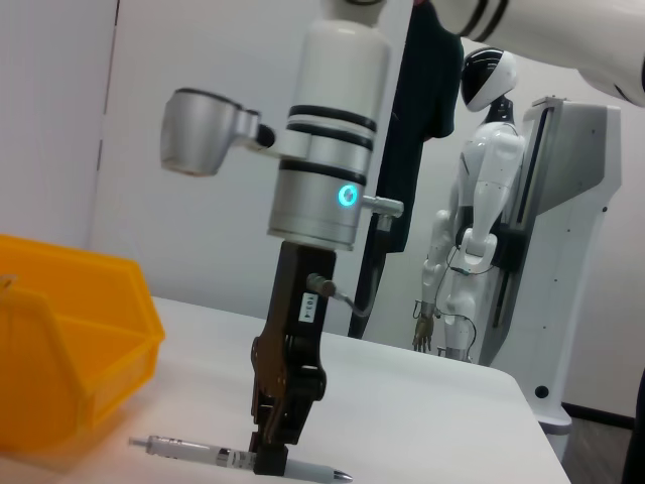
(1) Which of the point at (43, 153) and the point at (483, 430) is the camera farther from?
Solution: the point at (43, 153)
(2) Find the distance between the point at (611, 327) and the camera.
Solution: 273.6 cm
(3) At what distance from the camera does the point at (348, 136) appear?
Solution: 36.8 cm
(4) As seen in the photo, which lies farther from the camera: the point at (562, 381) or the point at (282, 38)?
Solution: the point at (562, 381)
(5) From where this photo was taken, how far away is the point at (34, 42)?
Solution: 67.4 cm
